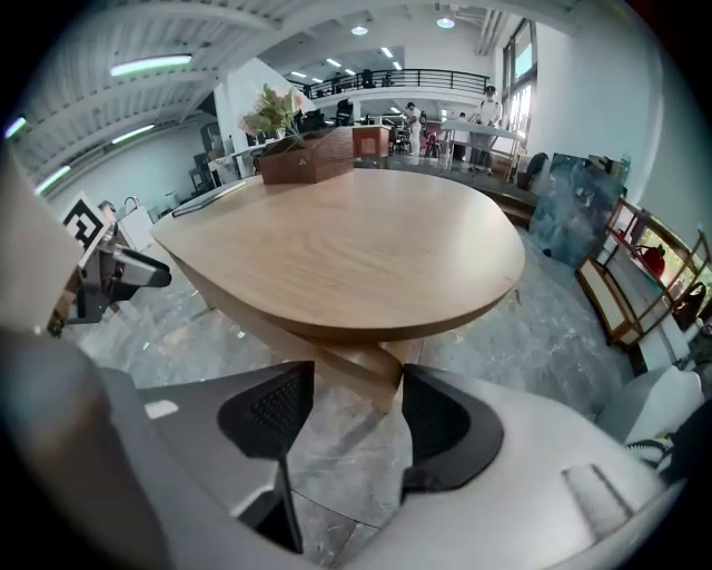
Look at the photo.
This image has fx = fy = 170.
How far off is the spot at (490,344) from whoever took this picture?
19.1 inches
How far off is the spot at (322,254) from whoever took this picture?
4.7 inches
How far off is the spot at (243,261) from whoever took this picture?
4.7 inches
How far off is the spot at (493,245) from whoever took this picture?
5.0 inches
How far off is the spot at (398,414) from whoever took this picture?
14.5 inches
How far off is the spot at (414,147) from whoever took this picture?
148.8 inches
